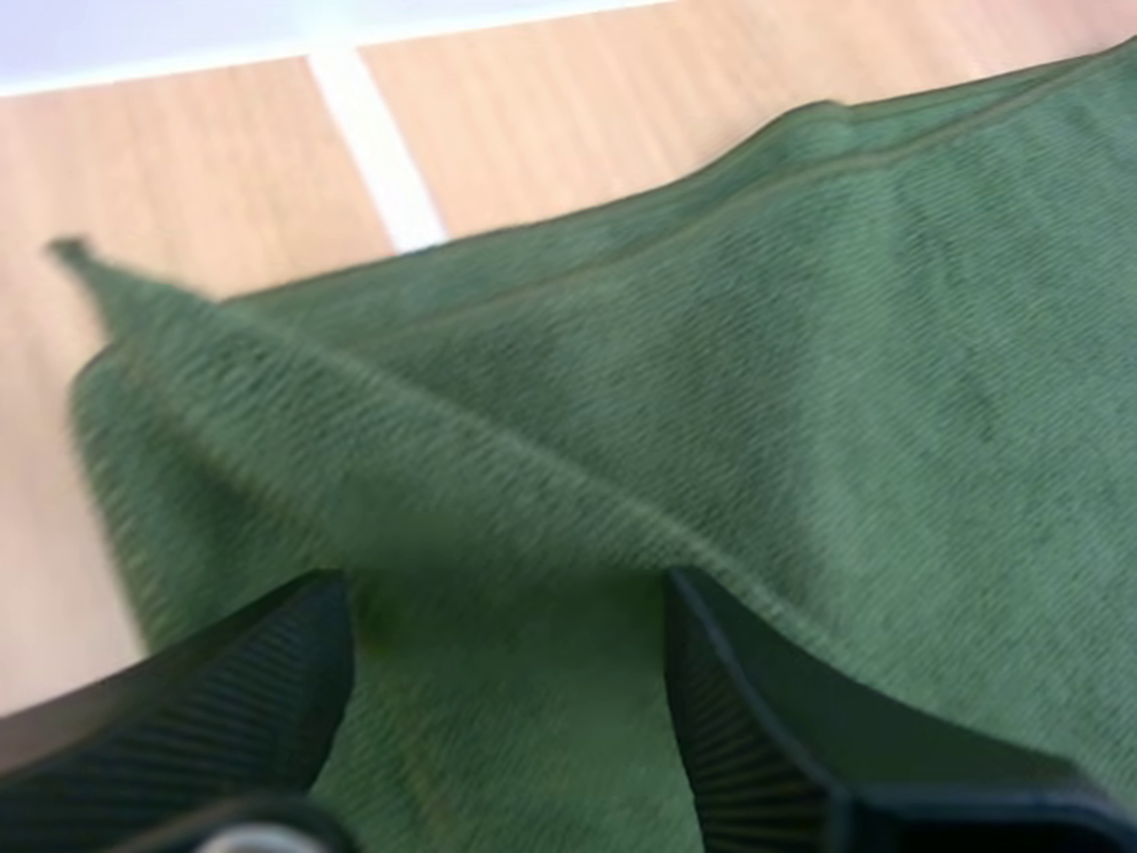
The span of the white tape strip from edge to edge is 0.014 m.
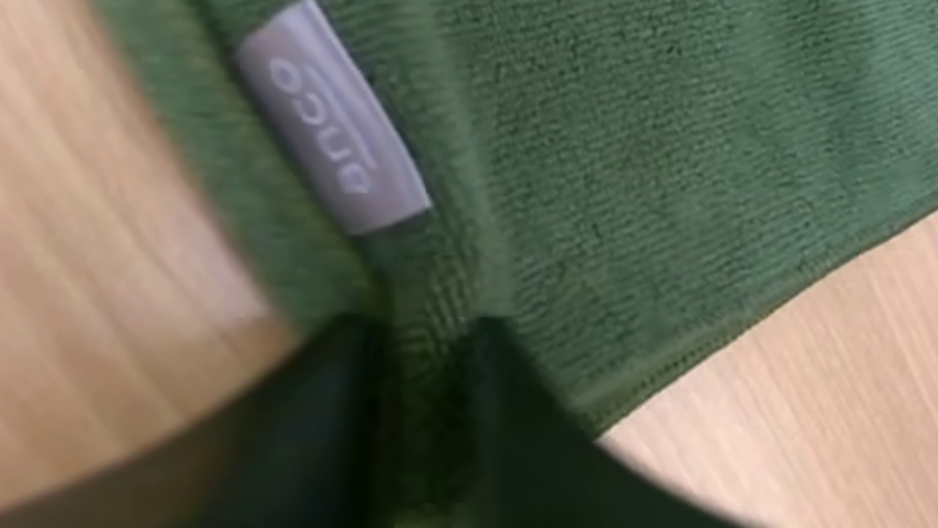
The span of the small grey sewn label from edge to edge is 0.015 m.
